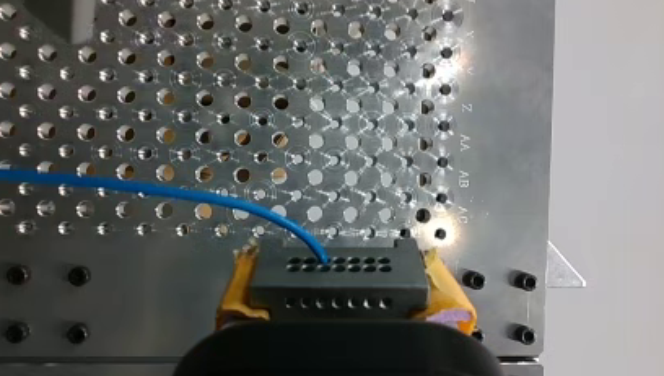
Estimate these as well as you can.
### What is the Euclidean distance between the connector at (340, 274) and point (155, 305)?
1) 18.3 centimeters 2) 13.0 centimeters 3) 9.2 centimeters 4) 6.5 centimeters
1)

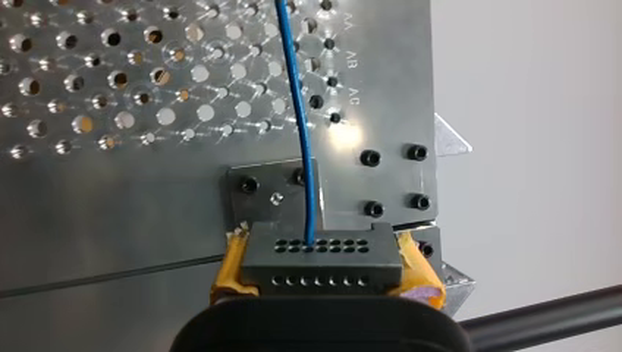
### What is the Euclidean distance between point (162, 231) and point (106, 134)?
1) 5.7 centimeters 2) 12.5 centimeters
1)

